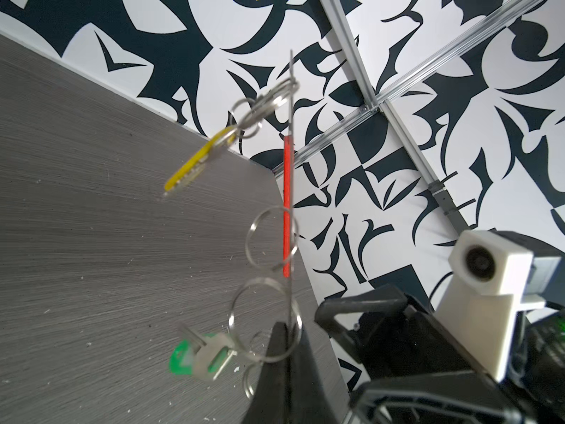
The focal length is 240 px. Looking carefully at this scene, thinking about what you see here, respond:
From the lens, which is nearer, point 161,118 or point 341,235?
point 161,118

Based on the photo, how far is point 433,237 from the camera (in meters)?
0.659

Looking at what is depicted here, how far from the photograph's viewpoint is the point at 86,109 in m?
0.388

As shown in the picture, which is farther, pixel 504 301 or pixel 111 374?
pixel 111 374

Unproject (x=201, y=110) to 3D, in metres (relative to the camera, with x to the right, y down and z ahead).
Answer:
(-0.204, -0.241, 0.595)

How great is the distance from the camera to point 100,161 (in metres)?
0.372

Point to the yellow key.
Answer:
[192,165]

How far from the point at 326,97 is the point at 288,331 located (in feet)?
2.394

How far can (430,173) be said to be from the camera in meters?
0.660

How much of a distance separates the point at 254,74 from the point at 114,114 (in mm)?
308

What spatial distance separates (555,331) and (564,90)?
28.25 inches

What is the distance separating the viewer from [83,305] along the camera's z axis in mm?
284

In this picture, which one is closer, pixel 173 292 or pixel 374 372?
pixel 374 372

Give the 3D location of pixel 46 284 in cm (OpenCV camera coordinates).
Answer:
(-25.6, 7.3, 26.6)

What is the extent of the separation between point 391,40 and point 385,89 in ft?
0.560

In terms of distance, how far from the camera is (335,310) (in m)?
0.170

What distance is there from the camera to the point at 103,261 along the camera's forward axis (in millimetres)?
318

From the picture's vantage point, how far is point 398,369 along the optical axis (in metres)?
0.188
